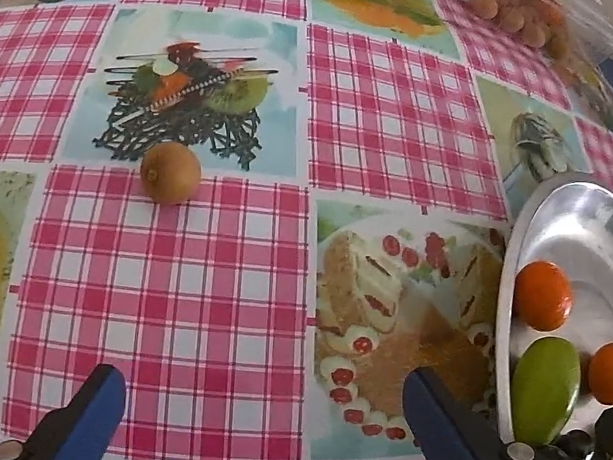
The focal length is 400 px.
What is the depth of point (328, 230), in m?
0.174
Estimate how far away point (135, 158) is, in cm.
17.2
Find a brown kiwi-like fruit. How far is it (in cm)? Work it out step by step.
Position in the image: (172, 172)
Edge pixels: (170, 141), (170, 204)
Apparent size = 204 - 141 = 63 px
Actual size ≈ 2.5 cm
Distance from the camera = focal length * actual size / apparent size = 400 * 2.5 / 63 = 15.9 cm
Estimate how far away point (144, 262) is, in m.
0.157
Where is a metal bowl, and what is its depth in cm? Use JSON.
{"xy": [572, 224], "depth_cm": 19.5}
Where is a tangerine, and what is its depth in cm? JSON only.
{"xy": [543, 298], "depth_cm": 15.4}
